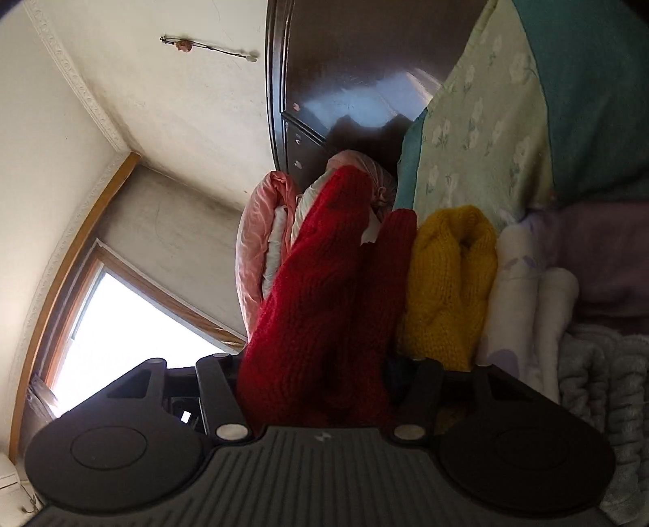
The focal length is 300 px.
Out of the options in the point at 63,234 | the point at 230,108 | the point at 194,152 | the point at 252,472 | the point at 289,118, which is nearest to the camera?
the point at 252,472

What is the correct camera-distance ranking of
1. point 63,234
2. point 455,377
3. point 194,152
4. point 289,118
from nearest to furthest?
point 455,377
point 289,118
point 194,152
point 63,234

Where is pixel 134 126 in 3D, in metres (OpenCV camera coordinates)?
(-1.170, -0.927, 1.475)

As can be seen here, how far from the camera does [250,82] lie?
73.0 centimetres

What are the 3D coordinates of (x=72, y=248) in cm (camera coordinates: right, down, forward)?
(-187.1, -18.8, 170.5)

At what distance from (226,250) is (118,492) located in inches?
76.93

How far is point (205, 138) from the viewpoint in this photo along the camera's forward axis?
3.897ft

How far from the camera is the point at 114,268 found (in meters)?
1.806

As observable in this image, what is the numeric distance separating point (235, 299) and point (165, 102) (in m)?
1.206

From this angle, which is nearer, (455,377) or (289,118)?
(455,377)

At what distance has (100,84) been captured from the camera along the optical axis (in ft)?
3.775

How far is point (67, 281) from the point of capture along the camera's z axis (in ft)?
5.579

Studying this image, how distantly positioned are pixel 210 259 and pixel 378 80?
1677mm

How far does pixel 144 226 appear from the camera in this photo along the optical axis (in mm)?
1894

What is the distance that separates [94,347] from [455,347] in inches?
95.82

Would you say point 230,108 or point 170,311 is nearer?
point 230,108

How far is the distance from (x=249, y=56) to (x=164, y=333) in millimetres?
1763

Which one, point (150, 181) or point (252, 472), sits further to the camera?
point (150, 181)

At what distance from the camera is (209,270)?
185.1 cm

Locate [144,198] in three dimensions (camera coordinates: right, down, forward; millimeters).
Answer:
(-1324, -563, 1946)

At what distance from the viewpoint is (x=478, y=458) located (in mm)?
43

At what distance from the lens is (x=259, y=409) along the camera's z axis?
79 mm

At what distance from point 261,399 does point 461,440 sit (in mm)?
55
